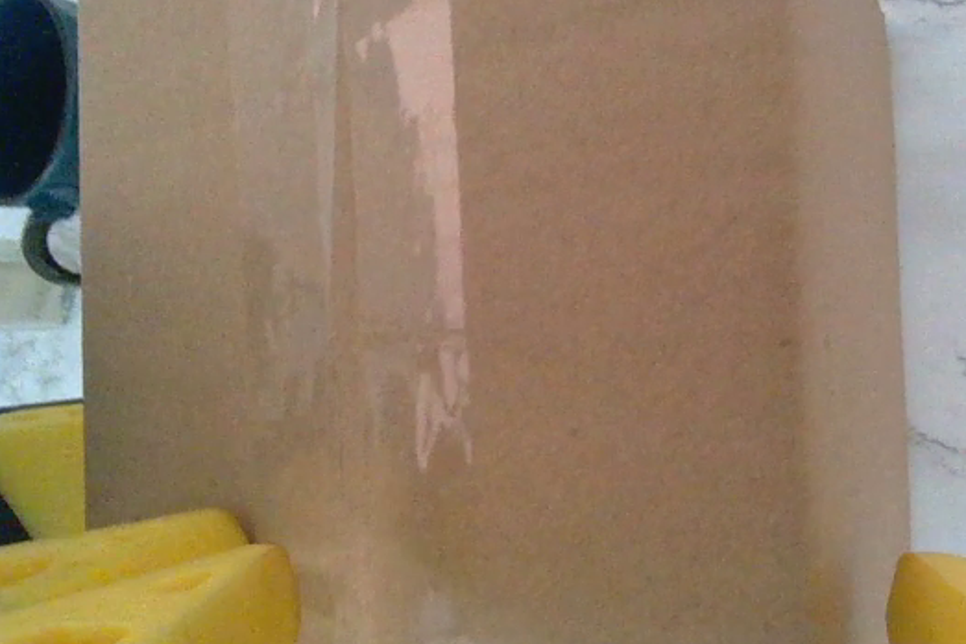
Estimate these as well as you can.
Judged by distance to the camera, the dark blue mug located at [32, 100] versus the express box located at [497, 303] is farther.
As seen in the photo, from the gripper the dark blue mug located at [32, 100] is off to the left.
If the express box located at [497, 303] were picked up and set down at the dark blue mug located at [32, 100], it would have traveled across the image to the left.
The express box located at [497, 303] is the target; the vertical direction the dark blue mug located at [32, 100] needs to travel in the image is down.
